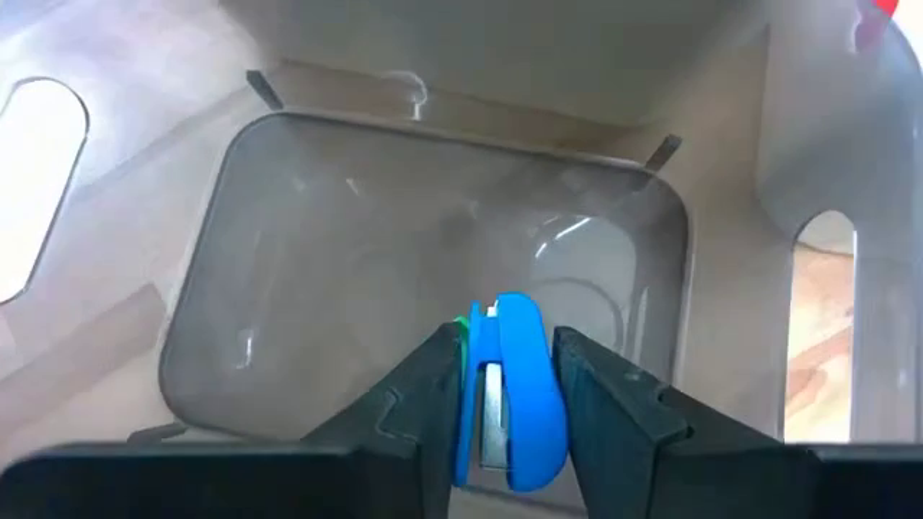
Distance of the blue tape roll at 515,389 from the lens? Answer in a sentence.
The estimated depth of the blue tape roll at 515,389 from the camera is 3.6 inches.
